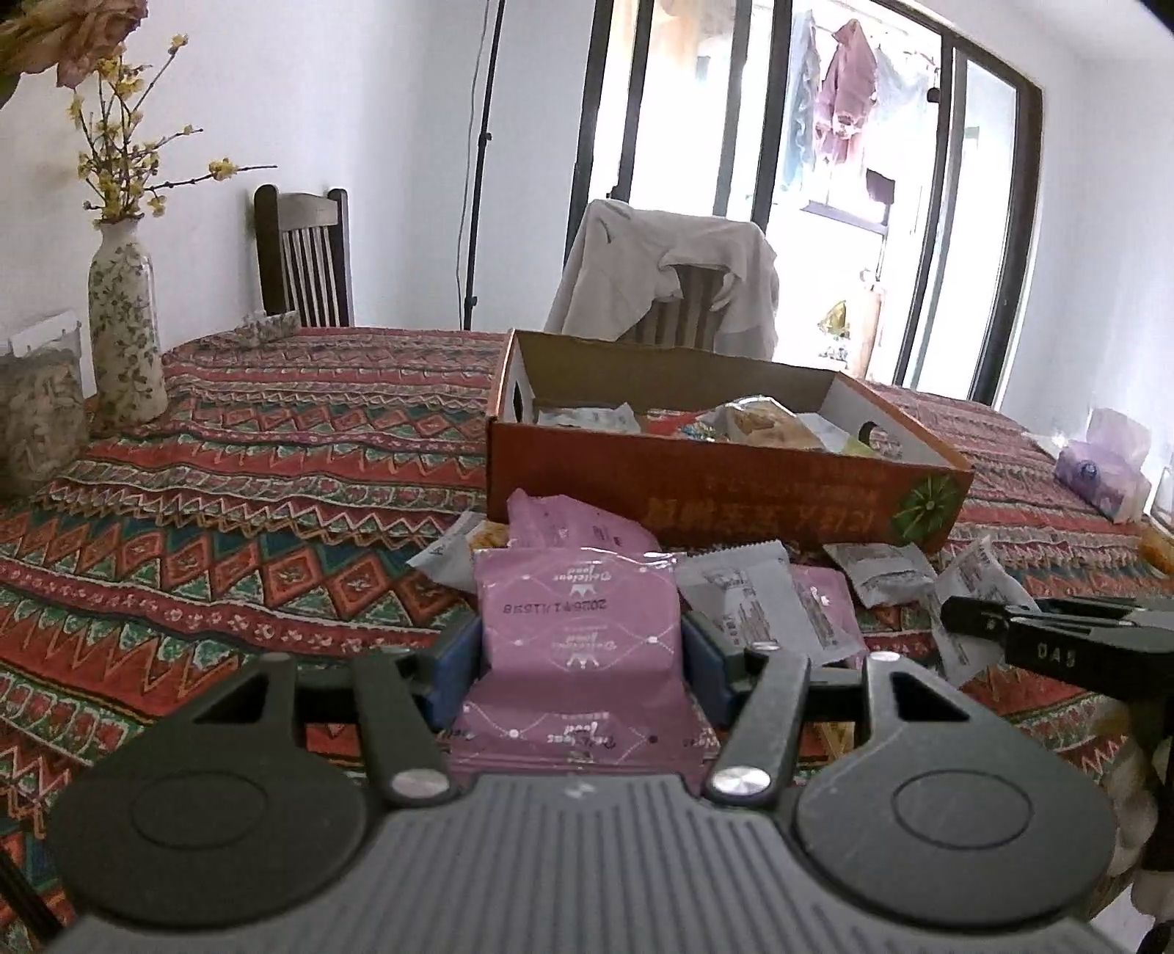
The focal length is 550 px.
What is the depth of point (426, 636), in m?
0.231
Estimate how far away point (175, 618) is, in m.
0.207
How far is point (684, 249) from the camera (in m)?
1.203
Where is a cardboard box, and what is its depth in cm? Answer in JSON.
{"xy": [695, 492], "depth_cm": 29.7}
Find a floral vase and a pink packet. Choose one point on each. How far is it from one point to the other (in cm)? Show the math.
Floral vase: pixel (124, 326), depth ≈ 33.6 cm
Pink packet: pixel (540, 521), depth ≈ 25.8 cm
Difference across the image ≈ 40.9 cm
Depth difference = 33.6 − 25.8 = 7.8 cm
Distance = √(difference across the image² + depth difference²) = √(40.9² + 7.8²) = 41.6 cm
